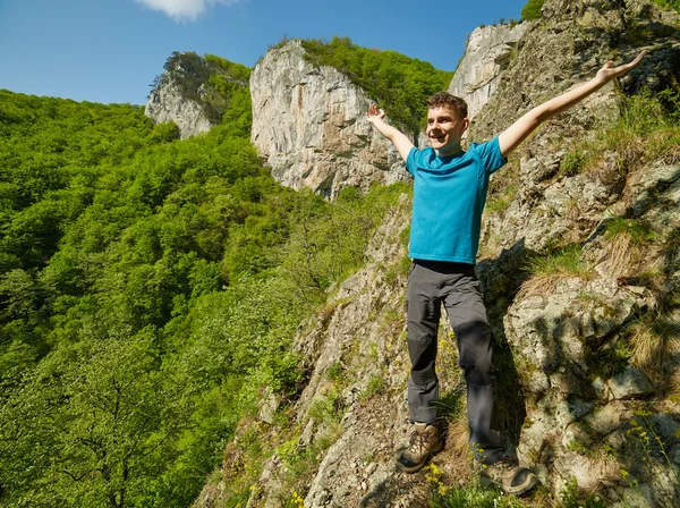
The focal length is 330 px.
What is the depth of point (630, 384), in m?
2.13
